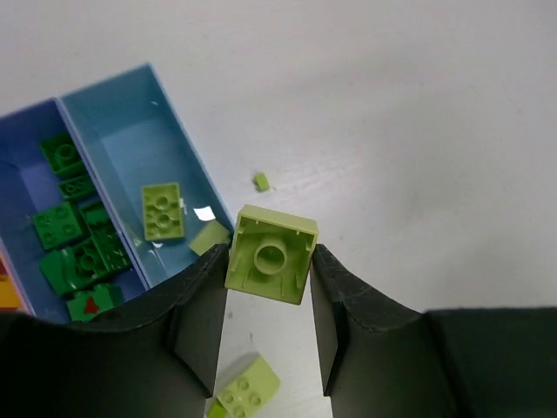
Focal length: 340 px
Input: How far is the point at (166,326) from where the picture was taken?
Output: 69 millimeters.
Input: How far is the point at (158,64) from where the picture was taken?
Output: 344 millimeters.
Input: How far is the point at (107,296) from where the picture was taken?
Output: 267 millimeters.
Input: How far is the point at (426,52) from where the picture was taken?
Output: 392 millimeters.
